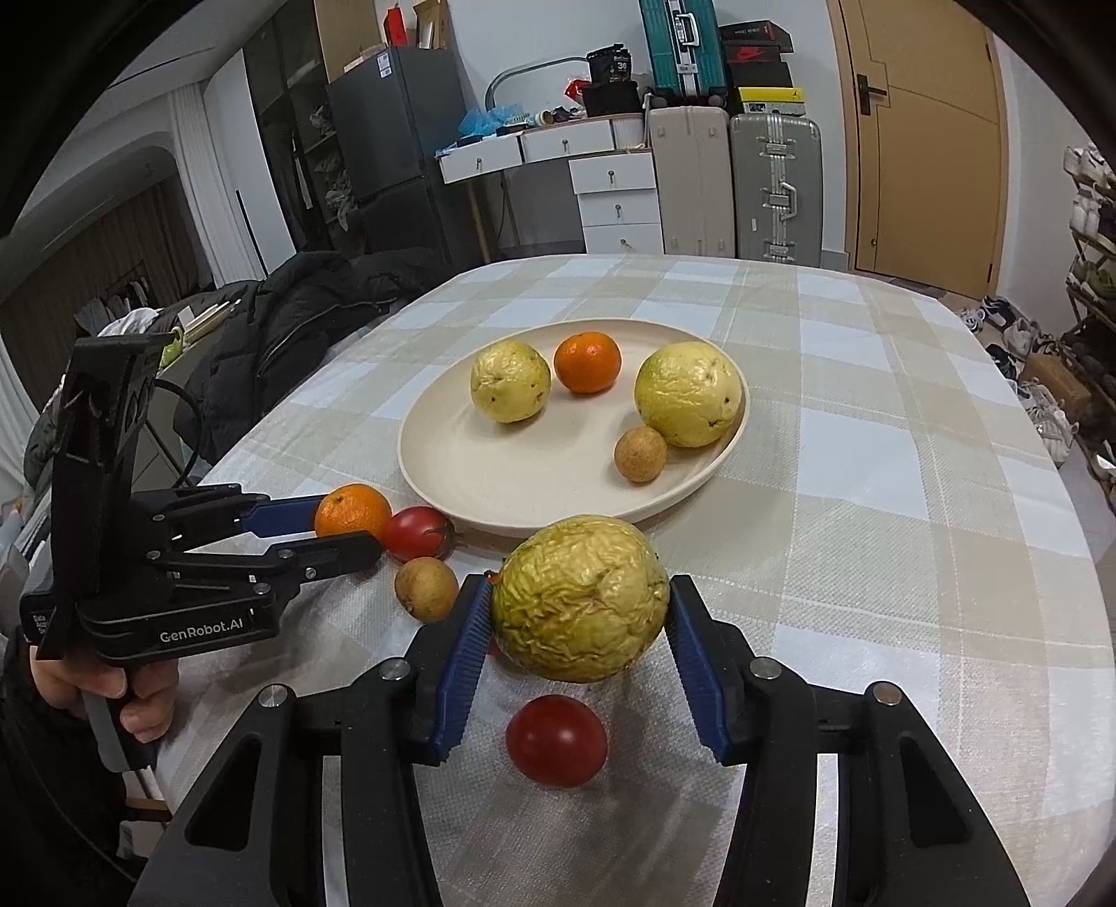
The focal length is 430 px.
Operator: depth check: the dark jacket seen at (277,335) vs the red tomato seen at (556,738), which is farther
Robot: The dark jacket, I'd say.
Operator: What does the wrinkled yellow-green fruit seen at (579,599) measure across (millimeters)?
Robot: It measures about 48 millimeters.
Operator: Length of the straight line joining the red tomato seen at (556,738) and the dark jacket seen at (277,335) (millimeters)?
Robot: Close to 800 millimeters.
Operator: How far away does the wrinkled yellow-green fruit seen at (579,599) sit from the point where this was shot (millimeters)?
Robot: Somewhere near 101 millimeters.
